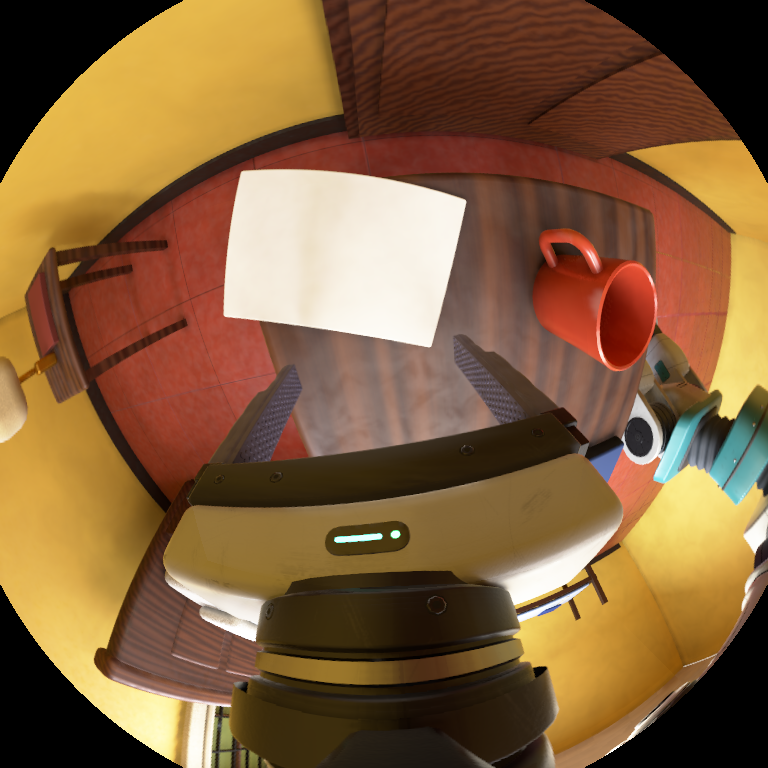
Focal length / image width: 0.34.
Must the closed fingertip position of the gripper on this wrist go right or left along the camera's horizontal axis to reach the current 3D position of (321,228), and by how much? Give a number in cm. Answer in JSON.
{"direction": "left", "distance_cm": 4.4}

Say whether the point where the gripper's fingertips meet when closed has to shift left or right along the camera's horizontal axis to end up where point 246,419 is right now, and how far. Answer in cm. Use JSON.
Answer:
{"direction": "left", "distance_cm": 7.0}

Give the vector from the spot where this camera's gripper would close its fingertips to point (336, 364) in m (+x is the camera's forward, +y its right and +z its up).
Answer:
(0.035, -0.037, 0.001)

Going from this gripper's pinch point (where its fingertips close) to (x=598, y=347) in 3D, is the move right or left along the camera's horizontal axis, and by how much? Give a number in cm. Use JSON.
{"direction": "right", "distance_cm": 16.2}

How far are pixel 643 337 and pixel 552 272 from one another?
0.344 feet

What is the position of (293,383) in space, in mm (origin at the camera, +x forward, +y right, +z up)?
(194, -70, 0)

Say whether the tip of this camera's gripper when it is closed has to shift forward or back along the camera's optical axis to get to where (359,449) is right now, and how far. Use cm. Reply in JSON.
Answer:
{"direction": "forward", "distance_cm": 8.2}

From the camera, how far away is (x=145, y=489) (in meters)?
1.271

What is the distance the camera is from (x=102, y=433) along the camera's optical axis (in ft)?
3.254

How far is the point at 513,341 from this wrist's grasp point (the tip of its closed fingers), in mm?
144

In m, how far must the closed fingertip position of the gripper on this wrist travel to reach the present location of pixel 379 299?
0.054

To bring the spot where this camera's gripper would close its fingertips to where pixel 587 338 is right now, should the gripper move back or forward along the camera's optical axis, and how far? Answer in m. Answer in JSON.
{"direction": "back", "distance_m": 0.056}

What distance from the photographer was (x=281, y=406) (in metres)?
0.164

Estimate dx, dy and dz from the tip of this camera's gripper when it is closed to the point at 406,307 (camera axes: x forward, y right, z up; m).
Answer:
(0.009, 0.027, 0.048)

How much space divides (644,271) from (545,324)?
113mm

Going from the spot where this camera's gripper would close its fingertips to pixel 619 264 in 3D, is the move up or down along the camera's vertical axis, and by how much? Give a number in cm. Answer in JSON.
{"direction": "up", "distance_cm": 6.6}

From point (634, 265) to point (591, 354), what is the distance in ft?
0.268

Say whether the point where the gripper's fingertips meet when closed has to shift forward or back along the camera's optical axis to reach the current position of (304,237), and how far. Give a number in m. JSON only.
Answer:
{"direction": "back", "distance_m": 0.023}

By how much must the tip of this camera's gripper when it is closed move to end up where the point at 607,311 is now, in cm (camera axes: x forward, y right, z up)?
(-1.8, 23.4, 5.6)

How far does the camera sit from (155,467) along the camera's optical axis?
4.281 ft
